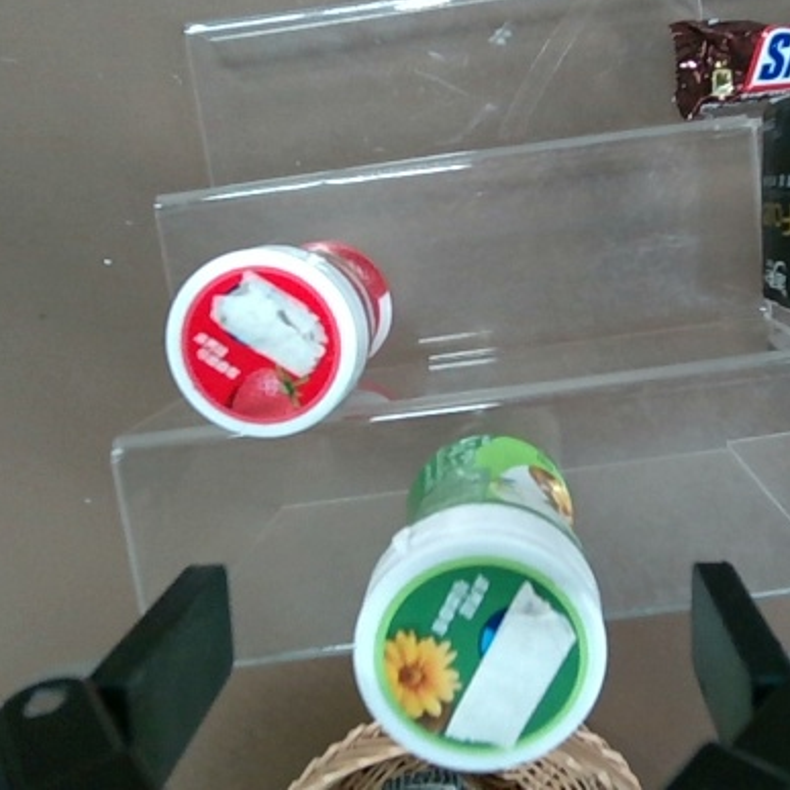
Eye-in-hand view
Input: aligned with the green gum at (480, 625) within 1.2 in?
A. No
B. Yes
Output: B.
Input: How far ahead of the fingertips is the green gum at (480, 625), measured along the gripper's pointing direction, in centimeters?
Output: 0.8 cm
